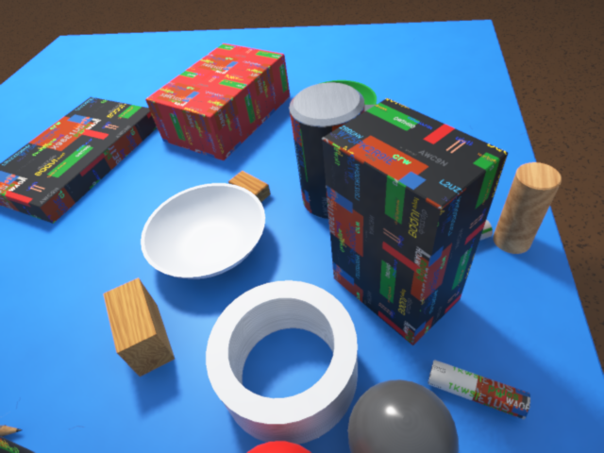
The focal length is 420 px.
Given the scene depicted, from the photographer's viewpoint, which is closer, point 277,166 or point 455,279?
point 455,279

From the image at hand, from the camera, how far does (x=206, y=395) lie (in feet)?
1.058

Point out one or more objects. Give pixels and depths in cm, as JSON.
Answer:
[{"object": "battery", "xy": [479, 389], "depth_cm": 28.8}, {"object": "box", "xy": [220, 99], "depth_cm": 49.3}, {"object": "block", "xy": [138, 327], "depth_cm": 31.9}]

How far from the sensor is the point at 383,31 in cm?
71.4

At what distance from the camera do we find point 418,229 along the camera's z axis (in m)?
0.241

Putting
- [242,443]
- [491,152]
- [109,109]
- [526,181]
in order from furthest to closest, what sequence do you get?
[109,109] → [526,181] → [242,443] → [491,152]

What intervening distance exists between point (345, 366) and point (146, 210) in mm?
304

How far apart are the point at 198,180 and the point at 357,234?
0.863ft

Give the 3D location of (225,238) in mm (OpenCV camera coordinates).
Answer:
(-79, 12, 425)

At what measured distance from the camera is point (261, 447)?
0.247 m

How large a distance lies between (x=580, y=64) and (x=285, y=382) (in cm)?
212.7

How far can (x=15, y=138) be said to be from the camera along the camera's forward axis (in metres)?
0.606

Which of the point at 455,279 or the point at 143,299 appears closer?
the point at 455,279

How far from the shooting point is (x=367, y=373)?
1.054 feet

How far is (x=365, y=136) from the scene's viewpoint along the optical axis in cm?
26.2

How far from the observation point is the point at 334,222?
1.044 ft

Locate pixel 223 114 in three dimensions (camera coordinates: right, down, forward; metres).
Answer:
(-0.093, -0.131, 0.488)

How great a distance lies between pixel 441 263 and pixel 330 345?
118 millimetres
